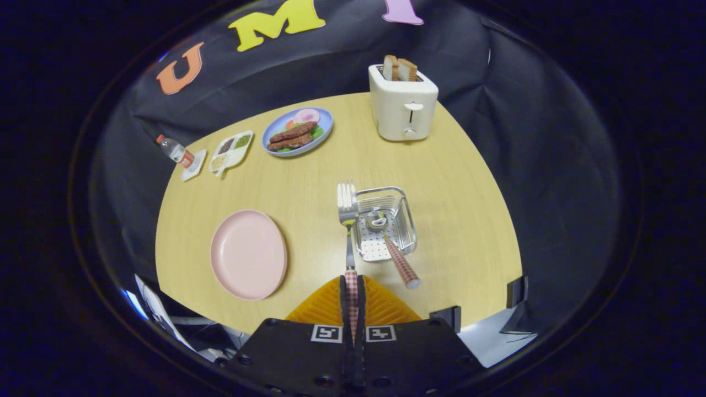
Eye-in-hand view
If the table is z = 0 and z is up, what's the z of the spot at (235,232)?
~0.015m.

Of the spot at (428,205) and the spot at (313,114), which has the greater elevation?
The spot at (313,114).

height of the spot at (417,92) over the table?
~0.167m.

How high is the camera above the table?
~0.319m.

